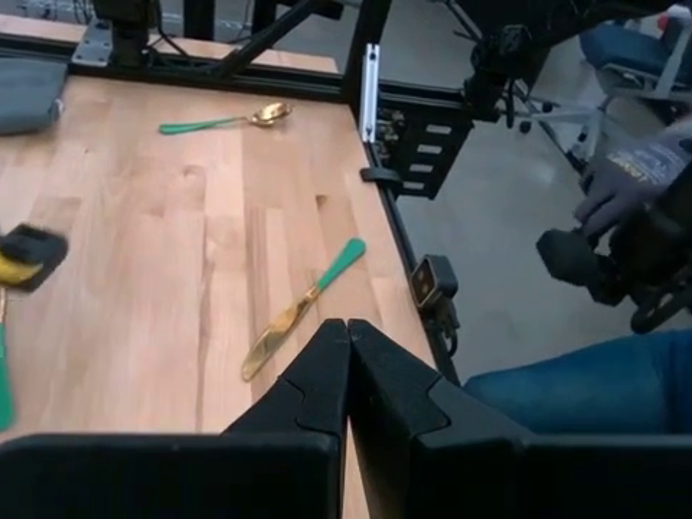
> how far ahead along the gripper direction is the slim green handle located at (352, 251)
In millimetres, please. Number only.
424
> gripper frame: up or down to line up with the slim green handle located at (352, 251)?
down
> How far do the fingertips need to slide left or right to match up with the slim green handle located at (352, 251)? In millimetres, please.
right 49
